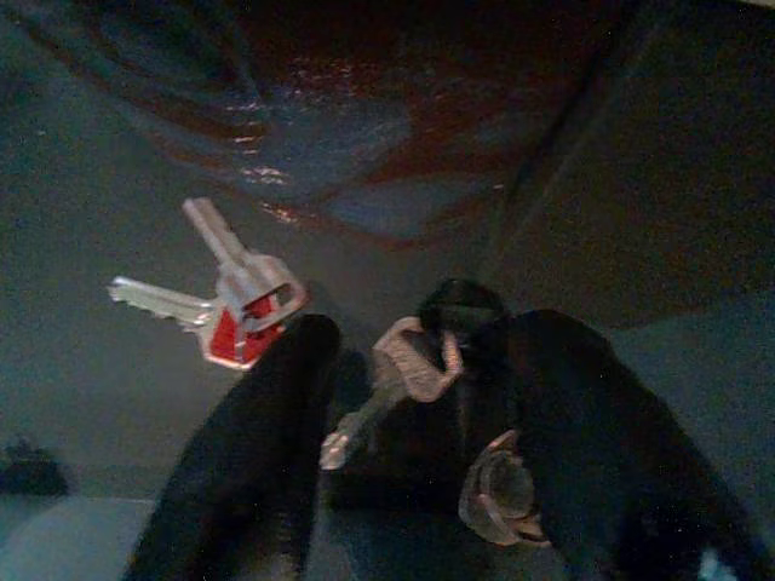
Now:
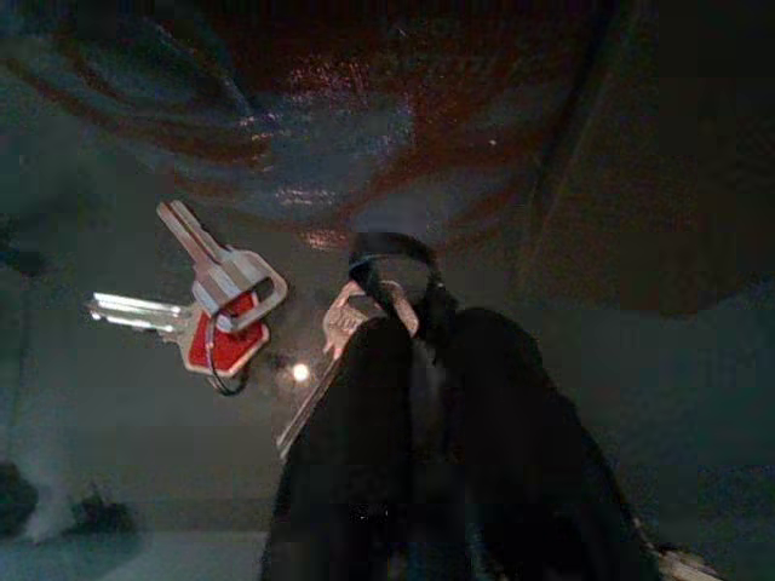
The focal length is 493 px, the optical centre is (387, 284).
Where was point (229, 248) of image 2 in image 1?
[251, 251]
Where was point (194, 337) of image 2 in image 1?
[215, 330]
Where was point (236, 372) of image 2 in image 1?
[250, 365]
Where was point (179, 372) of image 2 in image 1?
[197, 359]
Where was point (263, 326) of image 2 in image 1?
[277, 327]
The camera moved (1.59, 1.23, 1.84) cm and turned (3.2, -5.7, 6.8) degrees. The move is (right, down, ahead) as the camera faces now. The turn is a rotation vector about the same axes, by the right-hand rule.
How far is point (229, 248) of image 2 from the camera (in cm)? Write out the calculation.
In image 1: (251, 251)
Lens distortion: small
Corrected for the turn = (251, 251) rotated by (-3.2, 5.7, -6.8) degrees = (301, 292)
Disparity in x = 301 - 229 = 72 px
Pixels from centre = 301 - 387 = -86 px
Depth = (focal length · move right - pixels from centre · move ahead) / disparity = (493 · 1.59 - (-86) · 1.84) / 72 = (783.87 - (-158.24)) / 72 = 942.11 / 72 = 13.1 cm
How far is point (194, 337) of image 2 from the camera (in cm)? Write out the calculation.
In image 1: (215, 330)
Lens distortion: small
Corrected for the turn = (215, 330) rotated by (-3.2, 5.7, -6.8) degrees = (275, 373)
Disparity in x = 275 - 194 = 81 px
Pixels from centre = 275 - 387 = -112 px
Depth = (focal length · move right - pixels from centre · move ahead) / disparity = (493 · 1.59 - (-112) · 1.84) / 81 = (783.87 - (-206.08)) / 81 = 989.95 / 81 = 12.2 cm
